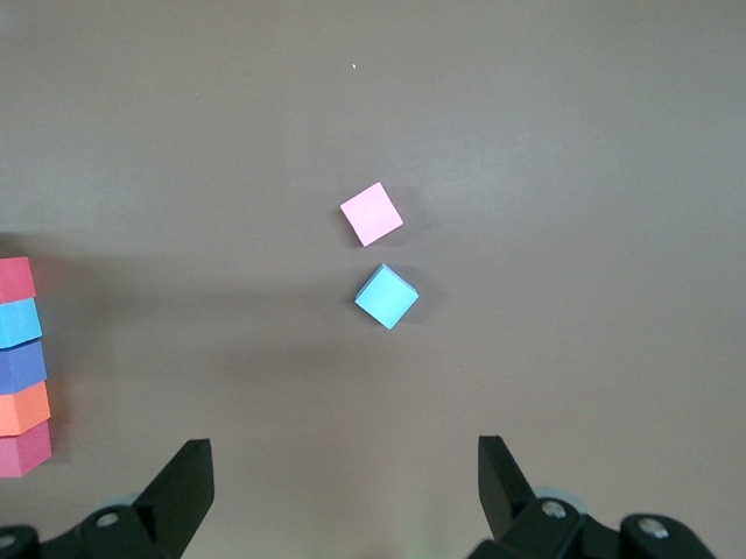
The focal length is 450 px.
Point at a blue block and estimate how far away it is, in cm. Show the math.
Pixel: (387, 296)
Edges: (368, 281), (405, 312)
Size in the image = √((405 - 368)² + (312 - 281)²) = 48 px
True size ≈ 6.3 cm
Depth = focal length × true size / size in the image = 450 × 6.3 / 48 = 59.1 cm
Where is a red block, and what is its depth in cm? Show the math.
Pixel: (16, 282)
Edges: (18, 257), (18, 299)
Size in the image = 299 - 257 = 42 px
True size ≈ 6.0 cm
Depth = focal length × true size / size in the image = 450 × 6.0 / 42 = 64.3 cm
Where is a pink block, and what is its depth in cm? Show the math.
Pixel: (371, 214)
Edges: (359, 194), (383, 234)
Size in the image = √((383 - 359)² + (234 - 194)²) = 47 px
True size ≈ 5.9 cm
Depth = focal length × true size / size in the image = 450 × 5.9 / 47 = 56.5 cm
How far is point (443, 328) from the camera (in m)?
0.66
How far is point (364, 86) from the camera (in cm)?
61.1
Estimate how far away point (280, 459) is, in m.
0.69
